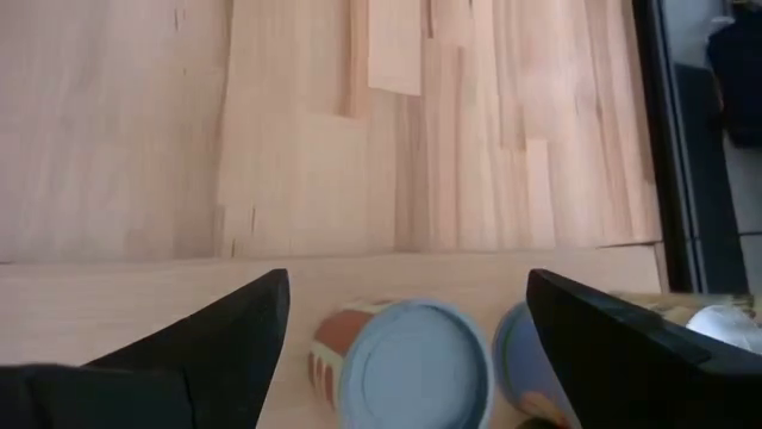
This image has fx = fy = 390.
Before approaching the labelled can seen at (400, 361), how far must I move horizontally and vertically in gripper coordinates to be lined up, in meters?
Shift 0.001 m left and 0.050 m down.
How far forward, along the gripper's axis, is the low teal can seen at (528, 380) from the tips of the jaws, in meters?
That'd be 0.059 m.
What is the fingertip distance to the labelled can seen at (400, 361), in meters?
The gap is 0.057 m.
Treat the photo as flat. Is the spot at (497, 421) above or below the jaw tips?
The spot at (497, 421) appears below the jaw tips in the photo.
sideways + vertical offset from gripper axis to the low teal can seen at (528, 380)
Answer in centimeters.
It's 6.7 cm right and 9.1 cm down in the gripper's frame.
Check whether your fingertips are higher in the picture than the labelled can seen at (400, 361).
Yes.
